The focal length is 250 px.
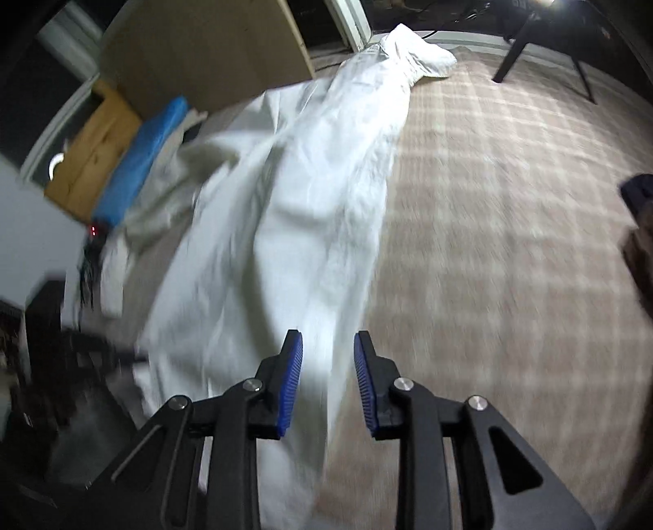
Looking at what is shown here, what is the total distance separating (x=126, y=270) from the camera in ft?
1.038

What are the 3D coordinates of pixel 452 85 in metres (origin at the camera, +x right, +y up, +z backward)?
(0.152, 0.227, -0.214)

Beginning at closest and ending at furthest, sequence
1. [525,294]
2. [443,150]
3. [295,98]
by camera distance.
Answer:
[525,294] → [443,150] → [295,98]

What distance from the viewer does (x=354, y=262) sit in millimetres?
178

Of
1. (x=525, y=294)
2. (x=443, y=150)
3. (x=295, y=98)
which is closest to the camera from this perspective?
(x=525, y=294)

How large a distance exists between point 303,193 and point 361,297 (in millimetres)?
113

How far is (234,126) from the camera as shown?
33.6 cm

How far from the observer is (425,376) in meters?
0.134

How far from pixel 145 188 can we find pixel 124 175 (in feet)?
0.392

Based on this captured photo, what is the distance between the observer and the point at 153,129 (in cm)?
36.5

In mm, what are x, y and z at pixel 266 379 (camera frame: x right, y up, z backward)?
(-22, -40, -86)

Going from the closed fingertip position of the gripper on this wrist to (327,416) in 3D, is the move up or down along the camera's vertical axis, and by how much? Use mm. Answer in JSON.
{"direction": "down", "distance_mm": 57}

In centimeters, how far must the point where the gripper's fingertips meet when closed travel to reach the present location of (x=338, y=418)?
5.9

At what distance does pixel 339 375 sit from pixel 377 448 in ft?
0.184

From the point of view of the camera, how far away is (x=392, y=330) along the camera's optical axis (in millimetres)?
152

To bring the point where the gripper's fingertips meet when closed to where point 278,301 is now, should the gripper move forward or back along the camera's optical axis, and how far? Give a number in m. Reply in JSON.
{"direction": "forward", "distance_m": 0.059}

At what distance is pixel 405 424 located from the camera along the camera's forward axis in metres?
0.062

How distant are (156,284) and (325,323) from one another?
23.2 cm

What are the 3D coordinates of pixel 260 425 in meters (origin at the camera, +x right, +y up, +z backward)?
(-0.021, -0.048, -0.066)

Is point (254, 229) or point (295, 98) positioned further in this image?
point (295, 98)

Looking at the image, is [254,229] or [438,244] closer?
[438,244]

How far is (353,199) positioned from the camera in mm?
198

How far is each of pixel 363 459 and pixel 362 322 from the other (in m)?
0.092

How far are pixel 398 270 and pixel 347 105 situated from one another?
219 mm

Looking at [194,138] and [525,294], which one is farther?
[194,138]

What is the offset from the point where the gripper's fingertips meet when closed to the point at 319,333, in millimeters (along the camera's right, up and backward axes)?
(-6, -5, -39)

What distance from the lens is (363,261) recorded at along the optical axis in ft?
0.576
